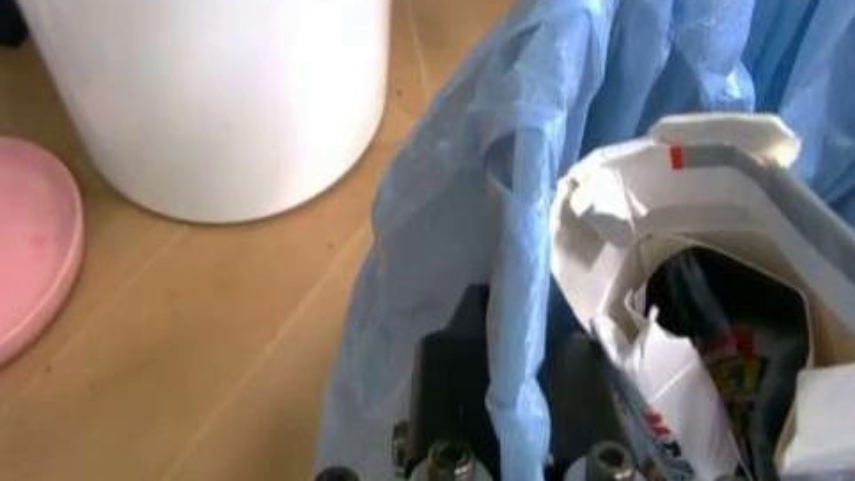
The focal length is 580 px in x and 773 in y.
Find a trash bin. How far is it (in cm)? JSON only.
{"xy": [211, 27], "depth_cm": 44.5}
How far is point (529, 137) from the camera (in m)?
0.097
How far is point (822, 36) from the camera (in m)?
0.170
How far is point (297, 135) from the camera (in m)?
0.542
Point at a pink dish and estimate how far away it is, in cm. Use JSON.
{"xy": [6, 270], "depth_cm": 52.6}
